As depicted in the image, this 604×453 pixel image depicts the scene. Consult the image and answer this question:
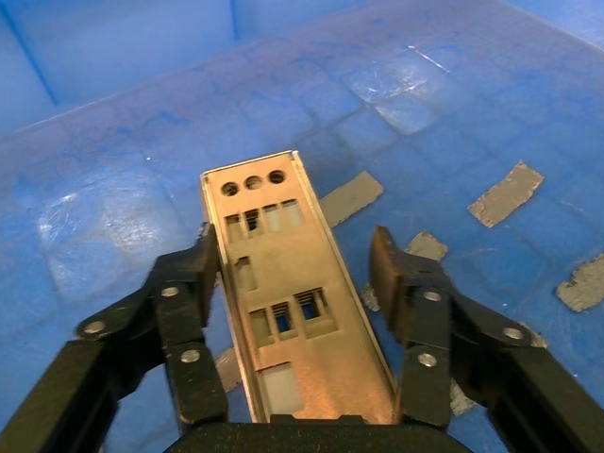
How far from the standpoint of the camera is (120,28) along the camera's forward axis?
9.19 inches

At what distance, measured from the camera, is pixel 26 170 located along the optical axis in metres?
0.22

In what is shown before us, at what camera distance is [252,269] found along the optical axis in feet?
0.52

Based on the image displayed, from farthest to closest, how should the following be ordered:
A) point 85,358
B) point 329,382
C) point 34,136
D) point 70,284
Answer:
point 34,136 > point 70,284 > point 329,382 > point 85,358

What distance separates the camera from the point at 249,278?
0.16 meters

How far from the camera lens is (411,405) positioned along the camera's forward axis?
0.08 meters

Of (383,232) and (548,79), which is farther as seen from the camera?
(548,79)

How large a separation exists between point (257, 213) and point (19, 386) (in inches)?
4.52

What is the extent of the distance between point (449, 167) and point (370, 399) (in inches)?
5.33

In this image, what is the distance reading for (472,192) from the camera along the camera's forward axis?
0.21 meters

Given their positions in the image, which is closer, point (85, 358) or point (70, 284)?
point (85, 358)

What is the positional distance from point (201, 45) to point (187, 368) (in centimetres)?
24.0

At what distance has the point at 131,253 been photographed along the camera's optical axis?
0.608 ft

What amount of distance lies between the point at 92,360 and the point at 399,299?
0.287 feet

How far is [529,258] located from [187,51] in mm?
232

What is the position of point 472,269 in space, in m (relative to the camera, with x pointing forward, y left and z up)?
(0.183, -0.074, -0.019)

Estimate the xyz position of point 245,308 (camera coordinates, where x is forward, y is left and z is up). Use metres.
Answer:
(0.149, 0.021, -0.030)

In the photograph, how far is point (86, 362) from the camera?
87 millimetres

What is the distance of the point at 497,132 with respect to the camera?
9.27 inches

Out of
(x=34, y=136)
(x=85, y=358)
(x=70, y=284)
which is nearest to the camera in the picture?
(x=85, y=358)

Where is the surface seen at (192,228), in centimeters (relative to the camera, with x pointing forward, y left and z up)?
(19.4, 5.2, -0.1)

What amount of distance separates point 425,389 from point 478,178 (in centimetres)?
15.5
